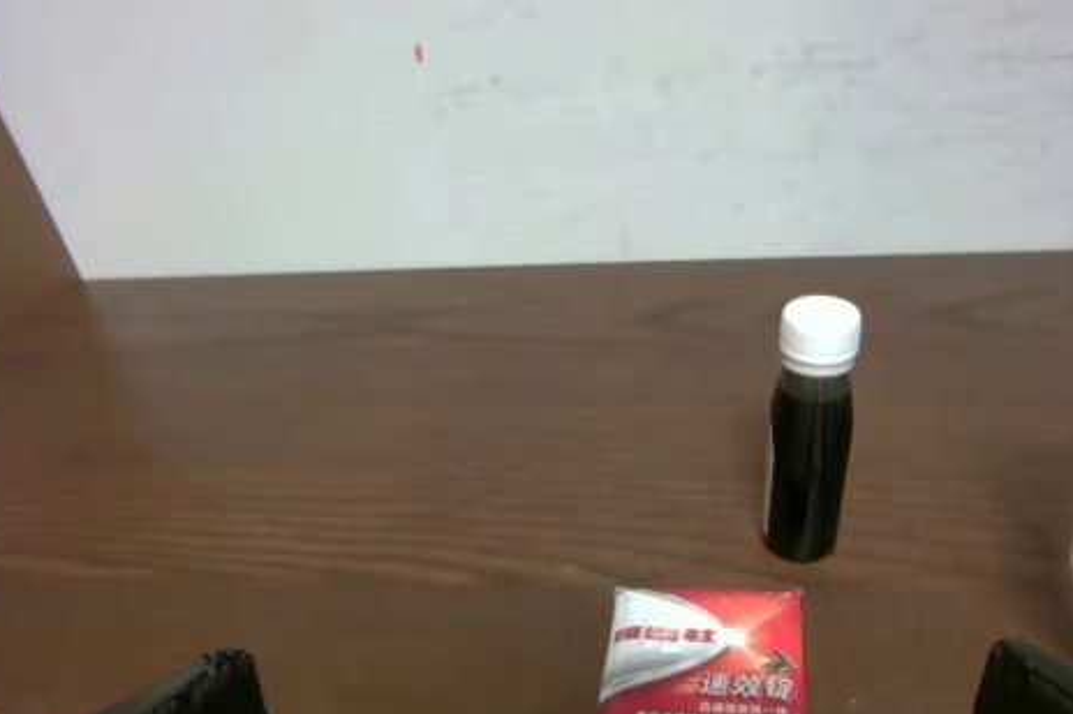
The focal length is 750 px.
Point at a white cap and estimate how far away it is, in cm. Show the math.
Pixel: (819, 320)
Edge pixels: (780, 336), (859, 336)
Size in pixels = 859 - 780 = 79 px
Actual size ≈ 2.9 cm
Distance from the camera = focal length × actual size / size in pixels = 750 × 2.9 / 79 = 27.5 cm
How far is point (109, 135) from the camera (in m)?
0.60
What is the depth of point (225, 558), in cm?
36.2
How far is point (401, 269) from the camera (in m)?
0.64
